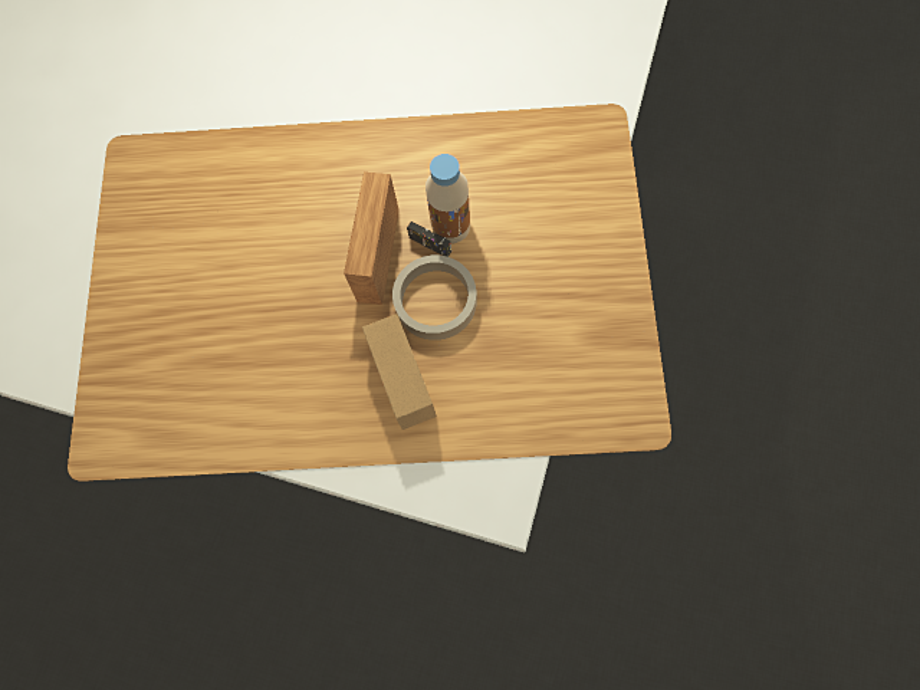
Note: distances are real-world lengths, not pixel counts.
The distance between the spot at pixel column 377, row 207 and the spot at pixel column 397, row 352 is 6.3in.
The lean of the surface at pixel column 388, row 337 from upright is 90°.
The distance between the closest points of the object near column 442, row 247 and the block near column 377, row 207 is 0.7in.
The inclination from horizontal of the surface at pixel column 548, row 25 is 0°.
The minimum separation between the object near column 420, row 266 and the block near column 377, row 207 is 0.5in.
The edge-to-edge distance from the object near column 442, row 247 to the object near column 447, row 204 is 0.2in.
